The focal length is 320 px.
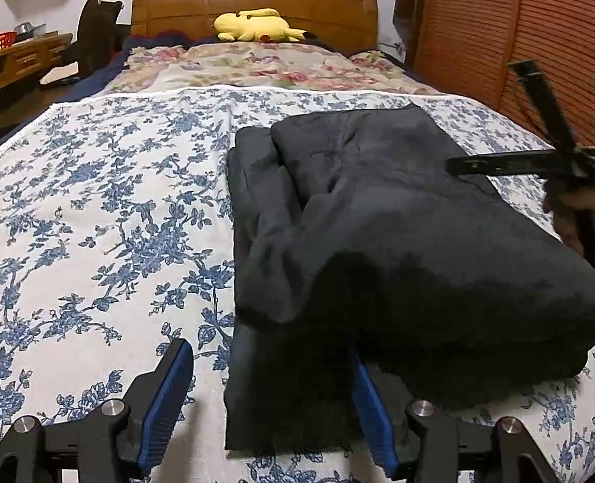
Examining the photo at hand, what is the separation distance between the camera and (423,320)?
10.5cm

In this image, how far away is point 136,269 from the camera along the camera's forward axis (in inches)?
7.94

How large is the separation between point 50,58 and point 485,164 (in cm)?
189.7

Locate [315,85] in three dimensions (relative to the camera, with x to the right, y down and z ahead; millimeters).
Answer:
(58, -447, 842)

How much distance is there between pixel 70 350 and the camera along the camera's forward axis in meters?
0.132

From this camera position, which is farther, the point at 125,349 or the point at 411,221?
the point at 125,349

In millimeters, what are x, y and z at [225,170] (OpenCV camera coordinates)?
(-74, -75, 326)

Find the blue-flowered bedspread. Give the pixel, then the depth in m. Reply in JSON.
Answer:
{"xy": [43, 256], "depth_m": 0.195}

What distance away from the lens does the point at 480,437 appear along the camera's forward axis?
6.5 centimetres

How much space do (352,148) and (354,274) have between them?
17.0 centimetres

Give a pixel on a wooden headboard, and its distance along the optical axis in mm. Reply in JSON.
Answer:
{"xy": [256, 2], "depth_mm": 1418}

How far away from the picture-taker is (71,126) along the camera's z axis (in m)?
0.454

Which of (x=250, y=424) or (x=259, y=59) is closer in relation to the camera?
(x=250, y=424)

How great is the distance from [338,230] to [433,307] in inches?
1.69

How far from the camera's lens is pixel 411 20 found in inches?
59.53

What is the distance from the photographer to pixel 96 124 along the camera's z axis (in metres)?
0.455

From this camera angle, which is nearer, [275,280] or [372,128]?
[275,280]

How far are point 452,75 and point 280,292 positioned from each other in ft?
5.144

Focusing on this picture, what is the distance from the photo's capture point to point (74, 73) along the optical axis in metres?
1.003
